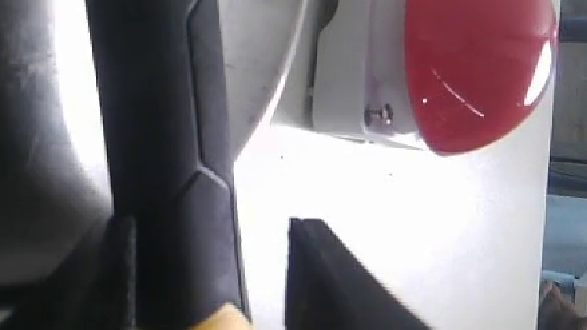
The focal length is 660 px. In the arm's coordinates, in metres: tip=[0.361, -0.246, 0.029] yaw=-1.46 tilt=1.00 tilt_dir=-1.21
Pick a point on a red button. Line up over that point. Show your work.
Red button: at (482, 22)
Spot straight below the gripper: (176, 252)
Offset right in the picture ≈ 0.149 m
Offset up in the picture ≈ 0.040 m
Picture right, in the arm's axes = (cos(yaw), sin(yaw)) = (cos(-1.46), sin(-1.46)) = (0.111, -0.994)
Picture up, in the arm's axes = (-sin(yaw), cos(yaw)) = (0.994, 0.111)
Move = offset right × picture right + offset up × picture up = 0.149 × (0.111, -0.994) + 0.040 × (0.994, 0.111) = (0.056, -0.144) m
New position = tip + move = (0.361, -0.246) + (0.056, -0.144) = (0.417, -0.390) m
Length of the move = √(0.056² + (-0.144)²) = 0.155 m
Lined up before the move (within 0.02 m)? 0.155 ≥ 0.02, so no
